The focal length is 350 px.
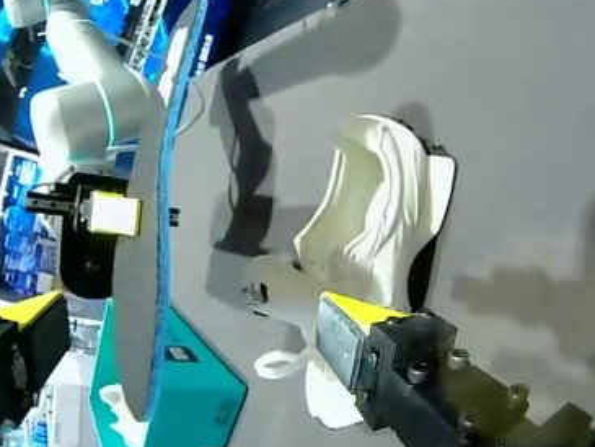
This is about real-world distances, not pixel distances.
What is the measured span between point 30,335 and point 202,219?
2.133ft

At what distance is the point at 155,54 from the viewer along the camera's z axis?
2115 millimetres

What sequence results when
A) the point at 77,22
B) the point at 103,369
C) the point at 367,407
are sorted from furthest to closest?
the point at 103,369 > the point at 77,22 > the point at 367,407

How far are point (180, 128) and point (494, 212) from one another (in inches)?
35.04

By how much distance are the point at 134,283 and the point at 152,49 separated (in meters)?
2.484

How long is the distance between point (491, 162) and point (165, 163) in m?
0.275

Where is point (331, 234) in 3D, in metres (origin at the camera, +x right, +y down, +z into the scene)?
(0.032, 0.010, 0.318)

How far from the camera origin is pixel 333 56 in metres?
0.471

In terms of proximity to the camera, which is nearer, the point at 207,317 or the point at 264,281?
the point at 264,281

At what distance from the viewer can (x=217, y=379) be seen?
0.465m

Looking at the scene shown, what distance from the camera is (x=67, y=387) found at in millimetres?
3453

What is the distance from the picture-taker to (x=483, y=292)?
0.267 meters

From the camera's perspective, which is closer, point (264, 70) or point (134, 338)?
point (134, 338)

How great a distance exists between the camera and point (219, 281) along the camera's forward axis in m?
0.600

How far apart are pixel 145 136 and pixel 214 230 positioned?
0.468 m

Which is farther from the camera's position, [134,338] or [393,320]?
[134,338]

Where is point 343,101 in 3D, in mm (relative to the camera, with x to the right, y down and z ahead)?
(67, -159, 445)

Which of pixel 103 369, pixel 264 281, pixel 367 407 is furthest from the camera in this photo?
pixel 103 369

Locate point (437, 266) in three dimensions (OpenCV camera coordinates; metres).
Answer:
(0.134, 0.043, 0.308)

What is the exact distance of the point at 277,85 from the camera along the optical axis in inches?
22.68

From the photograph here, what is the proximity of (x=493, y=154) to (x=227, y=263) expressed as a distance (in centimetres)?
45.3

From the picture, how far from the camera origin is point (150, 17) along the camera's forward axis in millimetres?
2053

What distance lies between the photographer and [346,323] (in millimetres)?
93
